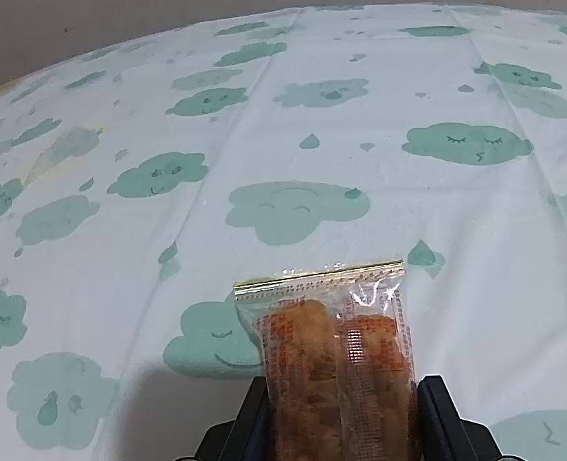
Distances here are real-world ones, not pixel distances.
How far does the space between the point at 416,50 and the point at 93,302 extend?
313mm

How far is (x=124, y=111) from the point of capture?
346mm

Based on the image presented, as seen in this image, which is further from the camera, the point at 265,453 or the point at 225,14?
the point at 225,14

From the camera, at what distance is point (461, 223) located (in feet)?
0.57

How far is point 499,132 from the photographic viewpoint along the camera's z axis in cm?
22.0

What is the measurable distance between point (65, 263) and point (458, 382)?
0.650 ft

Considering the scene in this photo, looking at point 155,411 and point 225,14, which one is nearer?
point 155,411

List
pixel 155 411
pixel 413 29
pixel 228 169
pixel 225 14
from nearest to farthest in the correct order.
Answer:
pixel 155 411 → pixel 228 169 → pixel 413 29 → pixel 225 14

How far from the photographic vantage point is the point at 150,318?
0.549 feet

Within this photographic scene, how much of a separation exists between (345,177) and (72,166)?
0.690 feet

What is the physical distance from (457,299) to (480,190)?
0.07 m

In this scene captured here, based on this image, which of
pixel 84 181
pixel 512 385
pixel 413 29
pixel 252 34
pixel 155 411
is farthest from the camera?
pixel 252 34

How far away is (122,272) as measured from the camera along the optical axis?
19.2 cm

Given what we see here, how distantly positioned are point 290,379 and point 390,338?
3.2 cm

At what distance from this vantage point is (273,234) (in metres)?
0.19

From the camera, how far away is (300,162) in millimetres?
228

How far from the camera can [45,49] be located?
134.2 centimetres

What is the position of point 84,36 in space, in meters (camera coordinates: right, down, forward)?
(-0.729, -0.698, 1.282)

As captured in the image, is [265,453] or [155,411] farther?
[155,411]

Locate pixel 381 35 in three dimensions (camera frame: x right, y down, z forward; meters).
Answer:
(0.088, -0.192, 0.374)

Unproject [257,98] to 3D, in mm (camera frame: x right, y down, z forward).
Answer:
(-21, -98, 303)

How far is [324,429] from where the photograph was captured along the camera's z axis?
0.10m

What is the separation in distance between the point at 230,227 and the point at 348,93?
14.3 cm
